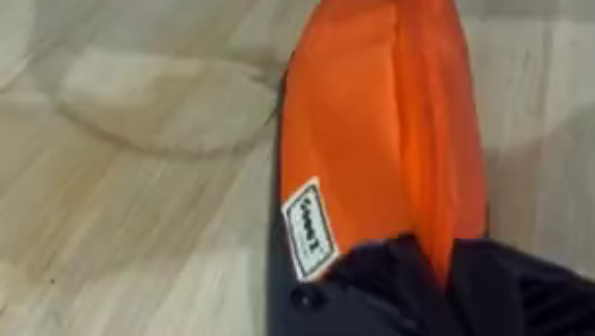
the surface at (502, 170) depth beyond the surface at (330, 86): 9.1 cm.
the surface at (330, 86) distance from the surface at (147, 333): 11.4 cm.
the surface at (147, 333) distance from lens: 26.3 cm.
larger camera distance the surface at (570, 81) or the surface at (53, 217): The surface at (570, 81).
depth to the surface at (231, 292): 28.1 cm.
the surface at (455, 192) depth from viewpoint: 20.9 cm.
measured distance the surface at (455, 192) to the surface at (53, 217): 17.8 cm.
